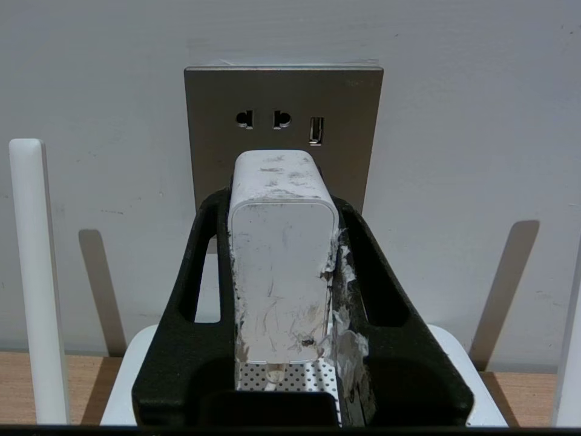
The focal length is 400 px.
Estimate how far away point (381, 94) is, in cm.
20.0
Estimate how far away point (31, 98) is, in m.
0.216
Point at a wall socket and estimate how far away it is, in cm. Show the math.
Location: (260, 108)
Edge pixels: (189, 134), (373, 138)
Apparent size = sqrt((373 - 189)^2 + (138 - 134)^2) = 184 px
Physical size ≈ 9.4 cm
Distance = focal length * physical size / apparent size = 400 * 9.4 / 184 = 20.4 cm
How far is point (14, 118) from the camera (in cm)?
22.2
